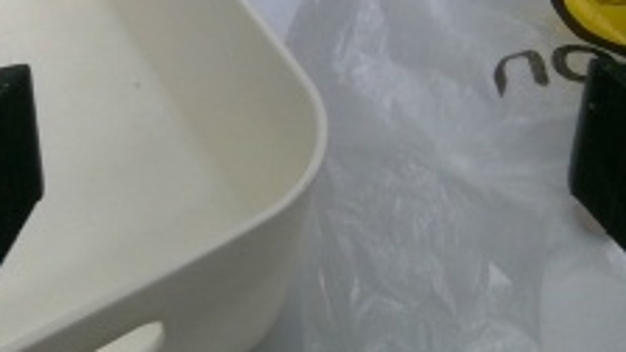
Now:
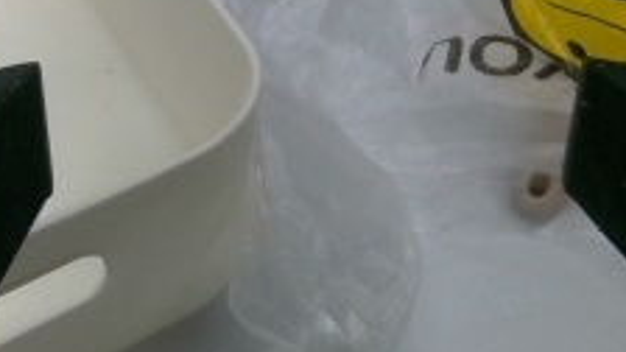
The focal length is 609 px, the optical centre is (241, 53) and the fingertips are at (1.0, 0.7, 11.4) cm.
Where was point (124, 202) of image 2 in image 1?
[190, 271]
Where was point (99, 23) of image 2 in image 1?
[123, 32]
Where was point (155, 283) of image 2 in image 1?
[210, 336]
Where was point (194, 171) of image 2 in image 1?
[263, 233]
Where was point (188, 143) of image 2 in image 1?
[240, 189]
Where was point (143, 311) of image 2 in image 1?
out of view
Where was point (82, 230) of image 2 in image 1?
[144, 303]
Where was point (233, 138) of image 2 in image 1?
[301, 198]
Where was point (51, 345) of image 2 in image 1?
out of view
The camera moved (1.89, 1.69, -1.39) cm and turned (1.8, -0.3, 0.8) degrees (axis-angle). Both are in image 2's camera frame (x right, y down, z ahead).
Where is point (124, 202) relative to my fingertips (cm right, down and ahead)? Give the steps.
Match in image 1: (190, 271)
Lens distortion: small
Without the rotation = (190, 271) rotated by (-1.8, 0.3, -0.8) degrees = (196, 293)
Parallax in y = 293 - 202 = 91 px
Pixels from centre = 293 - 53 = 240 px
Depth = (focal length × move down - pixels from centre × move ahead) / parallax = (609 × 1.69 - 240 × (-1.39)) / 91 = (1029.21 - (-333.6)) / 91 = 1362.81 / 91 = 15.0 cm
Right of the camera = (x - centre x) × depth / focal length = (124 - 241) × 15.0 / 609 = -2.9 cm
Down from the camera = (y - centre y) × depth / focal length = (202 - 53) × 15.0 / 609 = 3.7 cm
Offset = (right, down, depth) - fingertips = (-2.9, 3.7, 15.0) - (1.0, 0.7, 11.4) = (-3.9, 3.0, 3.6) cm
If I closed now, would that point be between the fingertips? no
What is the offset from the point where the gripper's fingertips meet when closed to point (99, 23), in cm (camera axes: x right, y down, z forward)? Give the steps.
Match in image 1: (123, 32)
Lens distortion: small
Without the rotation = (123, 32) rotated by (-1.8, 0.3, -0.8) degrees = (126, 53)
Parallax in y = 53 - 23 = 30 px
Pixels from centre = 53 - 53 = 0 px
Depth = (focal length × move down - pixels from centre × move ahead) / parallax = (609 × 1.69 - 0 × (-1.39)) / 30 = (1029.21 - 0) / 30 = 1029.21 / 30 = 34.3 cm
Right of the camera = (x - centre x) × depth / focal length = (99 - 241) × 34.3 / 609 = -8.0 cm
Down from the camera = (y - centre y) × depth / focal length = (23 - 53) × 34.3 / 609 = -1.7 cm
Offset = (right, down, depth) - fingertips = (-8.0, -1.7, 34.3) - (1.0, 0.7, 11.4) = (-9.0, -2.4, 22.9) cm
If I closed now, would that point be between the fingertips? no
